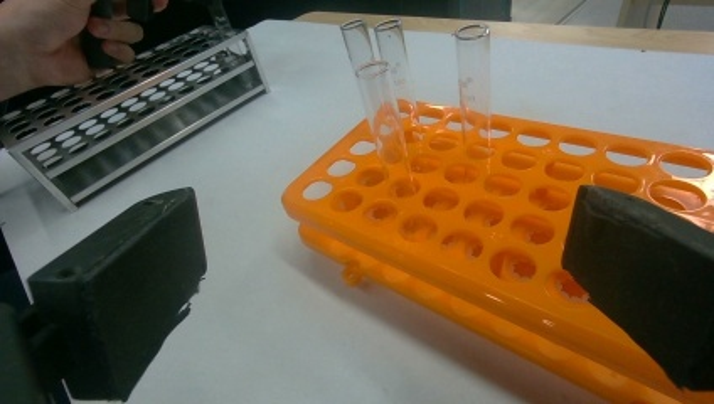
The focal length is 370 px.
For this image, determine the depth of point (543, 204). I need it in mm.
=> Approximately 177 mm.
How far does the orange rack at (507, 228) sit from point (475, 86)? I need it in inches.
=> I'd say 2.7 in.
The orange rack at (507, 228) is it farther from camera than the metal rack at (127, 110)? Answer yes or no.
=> no
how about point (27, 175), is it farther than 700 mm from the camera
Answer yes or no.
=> no
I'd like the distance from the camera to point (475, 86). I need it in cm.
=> It's 17.6 cm away.
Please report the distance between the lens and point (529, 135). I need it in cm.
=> 22.1 cm.
